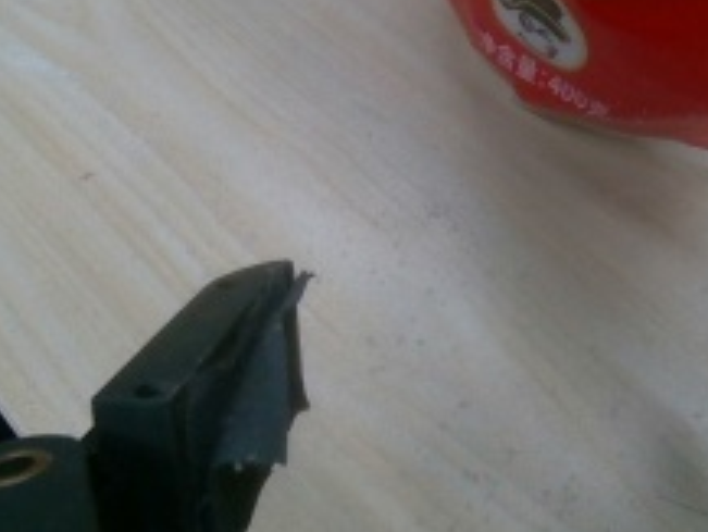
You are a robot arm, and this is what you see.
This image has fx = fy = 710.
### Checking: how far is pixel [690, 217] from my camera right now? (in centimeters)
13.9 cm

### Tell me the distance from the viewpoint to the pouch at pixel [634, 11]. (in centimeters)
10.5 cm

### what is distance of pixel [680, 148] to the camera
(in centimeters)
14.6 cm

